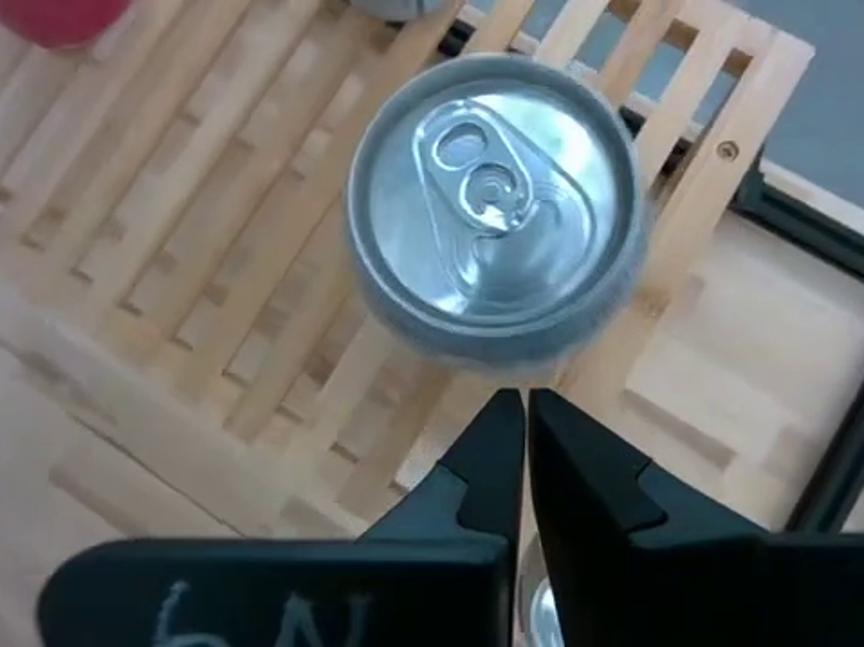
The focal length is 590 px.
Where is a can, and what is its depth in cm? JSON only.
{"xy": [500, 217], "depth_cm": 10.8}
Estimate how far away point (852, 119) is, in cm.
124.0
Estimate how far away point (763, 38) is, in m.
0.235
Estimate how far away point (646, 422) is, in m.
0.381
